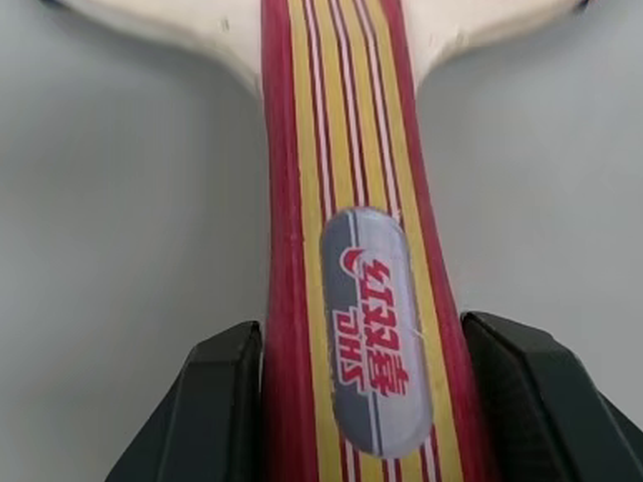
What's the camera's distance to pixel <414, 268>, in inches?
3.5 in.
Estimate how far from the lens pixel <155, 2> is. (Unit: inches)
4.9 in.
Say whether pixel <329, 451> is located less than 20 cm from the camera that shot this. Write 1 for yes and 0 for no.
1
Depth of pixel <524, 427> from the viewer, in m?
0.069 m.
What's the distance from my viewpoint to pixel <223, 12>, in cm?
12.3 cm.
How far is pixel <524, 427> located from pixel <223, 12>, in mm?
92 mm.
